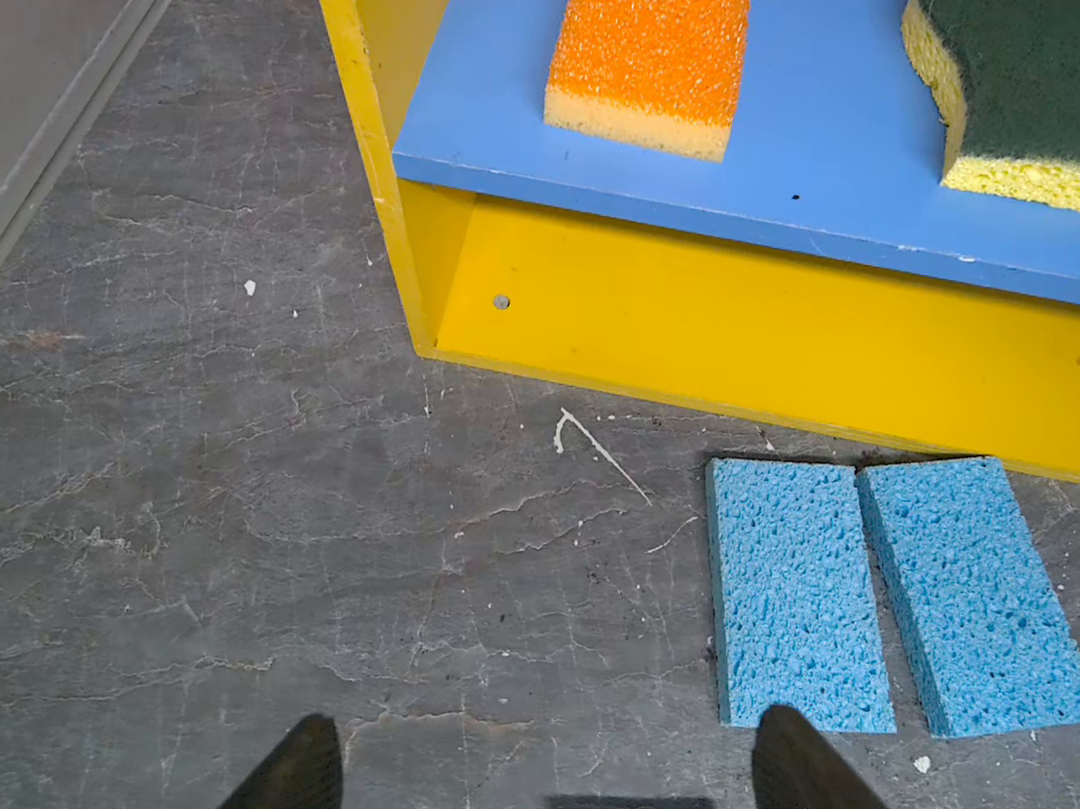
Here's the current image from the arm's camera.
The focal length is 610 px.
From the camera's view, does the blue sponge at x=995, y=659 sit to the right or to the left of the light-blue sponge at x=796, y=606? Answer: Right.
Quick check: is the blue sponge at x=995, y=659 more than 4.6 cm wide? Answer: Yes.
